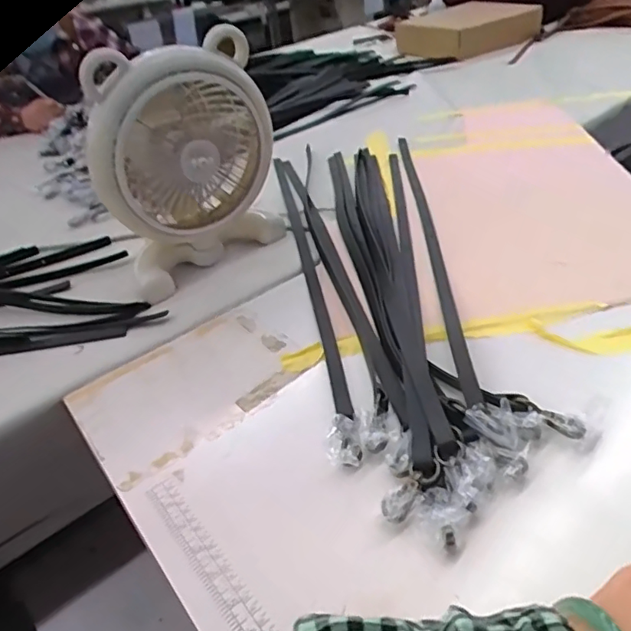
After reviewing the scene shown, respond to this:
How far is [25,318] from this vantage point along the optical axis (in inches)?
25.89

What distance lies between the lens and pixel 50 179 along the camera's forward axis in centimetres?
79.7

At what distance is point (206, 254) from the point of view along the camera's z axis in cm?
72.9

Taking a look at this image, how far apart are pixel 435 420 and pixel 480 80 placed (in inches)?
46.69

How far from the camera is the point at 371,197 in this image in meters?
0.852

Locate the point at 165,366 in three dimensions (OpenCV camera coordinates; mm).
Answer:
(-152, 52, 566)

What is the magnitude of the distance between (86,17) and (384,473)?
1.635 feet

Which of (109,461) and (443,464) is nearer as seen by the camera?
(443,464)

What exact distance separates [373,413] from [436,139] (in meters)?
0.700

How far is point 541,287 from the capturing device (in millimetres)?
637

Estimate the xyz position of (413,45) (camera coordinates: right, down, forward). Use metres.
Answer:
(0.270, -0.747, 1.546)

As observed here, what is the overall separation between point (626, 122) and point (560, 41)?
0.446 meters

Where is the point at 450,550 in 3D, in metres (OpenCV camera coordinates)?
(0.092, 0.160, 0.378)

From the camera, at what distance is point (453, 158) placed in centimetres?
93.8

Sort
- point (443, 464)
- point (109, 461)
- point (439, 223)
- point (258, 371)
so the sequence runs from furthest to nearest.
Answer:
point (439, 223) → point (258, 371) → point (109, 461) → point (443, 464)

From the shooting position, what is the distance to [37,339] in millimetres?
615

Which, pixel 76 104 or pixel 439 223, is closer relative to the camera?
pixel 76 104

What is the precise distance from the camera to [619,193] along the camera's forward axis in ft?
2.567

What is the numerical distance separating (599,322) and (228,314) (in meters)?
0.379

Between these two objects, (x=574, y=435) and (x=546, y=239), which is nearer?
(x=574, y=435)

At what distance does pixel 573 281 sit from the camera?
64.8 centimetres

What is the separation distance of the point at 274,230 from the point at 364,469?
17.02 inches

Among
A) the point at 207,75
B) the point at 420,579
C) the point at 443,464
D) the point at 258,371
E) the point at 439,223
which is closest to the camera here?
the point at 420,579
